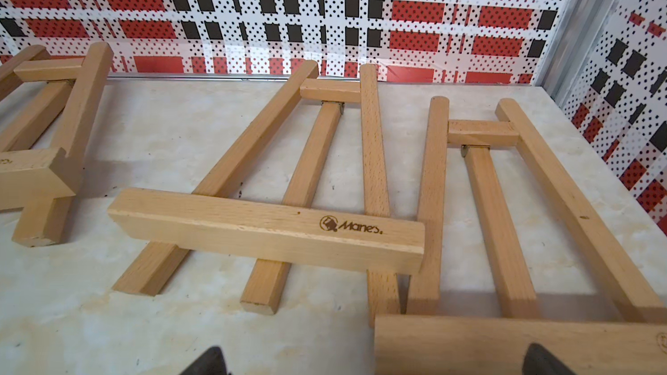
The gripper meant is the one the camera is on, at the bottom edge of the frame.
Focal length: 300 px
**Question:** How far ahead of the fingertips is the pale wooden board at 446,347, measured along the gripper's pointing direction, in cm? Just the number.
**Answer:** 3.2

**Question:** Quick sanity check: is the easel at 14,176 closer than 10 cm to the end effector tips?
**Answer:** No.

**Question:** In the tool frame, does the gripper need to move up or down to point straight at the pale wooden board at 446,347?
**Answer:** down

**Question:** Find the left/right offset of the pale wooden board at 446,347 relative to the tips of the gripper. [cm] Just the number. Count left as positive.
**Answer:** -3.5

